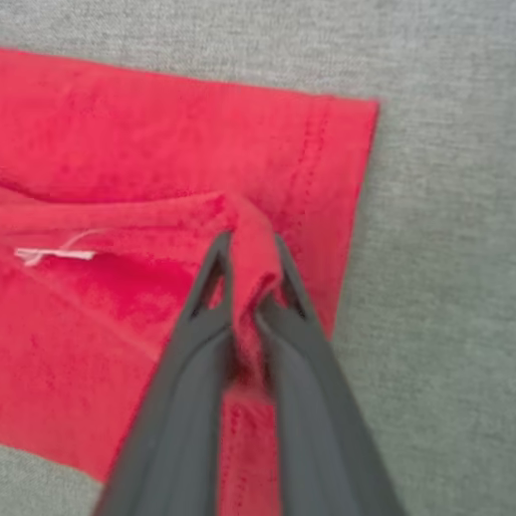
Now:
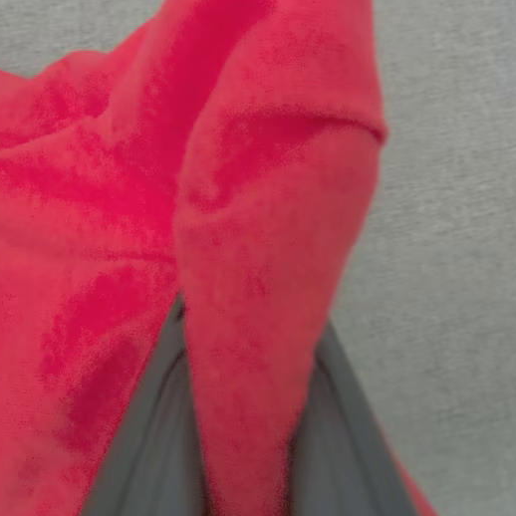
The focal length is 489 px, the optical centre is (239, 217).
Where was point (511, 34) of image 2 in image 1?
out of view
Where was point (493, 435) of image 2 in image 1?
out of view
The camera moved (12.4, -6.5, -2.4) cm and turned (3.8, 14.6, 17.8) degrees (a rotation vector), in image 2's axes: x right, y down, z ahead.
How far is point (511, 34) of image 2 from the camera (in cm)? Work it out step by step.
In image 1: out of view, so can't triangulate
Estimated depth ≈ 19.1 cm
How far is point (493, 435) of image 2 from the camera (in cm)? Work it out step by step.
In image 1: out of view, so can't triangulate
Estimated depth ≈ 17.1 cm
